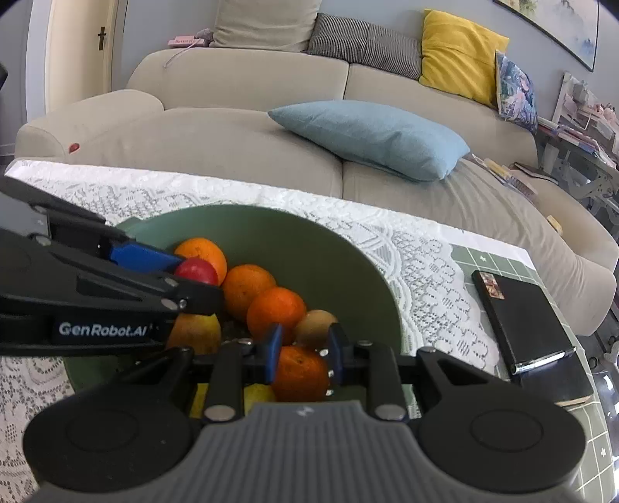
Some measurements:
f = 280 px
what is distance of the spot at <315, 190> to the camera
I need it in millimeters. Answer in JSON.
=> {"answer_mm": 526}
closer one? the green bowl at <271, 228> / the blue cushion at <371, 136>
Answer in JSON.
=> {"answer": "green bowl"}
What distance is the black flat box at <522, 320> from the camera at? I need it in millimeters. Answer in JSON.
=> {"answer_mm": 276}
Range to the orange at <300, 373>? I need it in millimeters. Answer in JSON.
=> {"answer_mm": 164}
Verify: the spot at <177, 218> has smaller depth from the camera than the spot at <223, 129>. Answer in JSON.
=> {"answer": true}
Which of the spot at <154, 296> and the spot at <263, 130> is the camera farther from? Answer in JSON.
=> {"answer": "spot at <263, 130>"}
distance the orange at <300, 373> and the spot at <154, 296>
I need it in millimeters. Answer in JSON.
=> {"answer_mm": 101}
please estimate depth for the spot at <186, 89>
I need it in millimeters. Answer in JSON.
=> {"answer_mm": 998}
